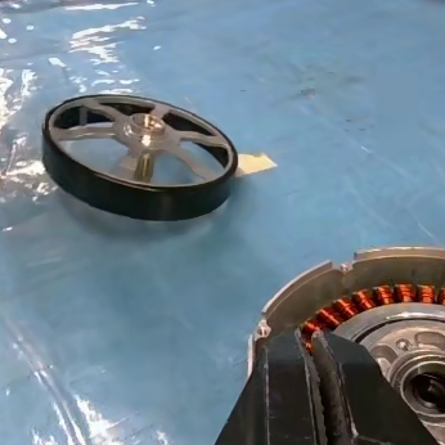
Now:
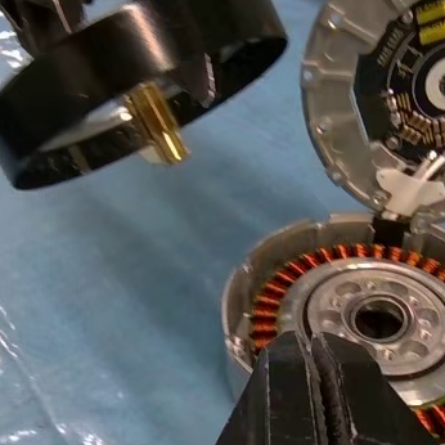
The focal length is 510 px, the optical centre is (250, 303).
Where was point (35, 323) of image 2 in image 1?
[92, 365]
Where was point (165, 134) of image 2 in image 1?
moved
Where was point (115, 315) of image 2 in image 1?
[180, 363]
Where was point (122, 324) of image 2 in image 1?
[188, 376]
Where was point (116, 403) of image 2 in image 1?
out of view
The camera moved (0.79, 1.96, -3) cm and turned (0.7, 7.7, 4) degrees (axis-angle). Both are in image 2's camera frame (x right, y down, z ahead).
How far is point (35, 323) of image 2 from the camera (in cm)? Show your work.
Same point in image 1: (92, 365)
Lens distortion: small
Without the rotation = (92, 365) rotated by (-0.7, -7.7, -4) degrees = (18, 389)
Disparity in y = 389 − 323 = 66 px
Pixels from centre = 389 − 303 = 86 px
Depth = (focal length × move down − pixels from centre × move ahead) ÷ disparity = (510 × 1.96 − 86 × (-3)) ÷ 66 = (999.6 − (-258)) ÷ 66 = 1257.6 ÷ 66 = 19.1 cm
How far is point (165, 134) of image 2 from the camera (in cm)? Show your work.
Same point in image 1: it moved, so can't triangulate
Depth by eye ≈ 12.5 cm
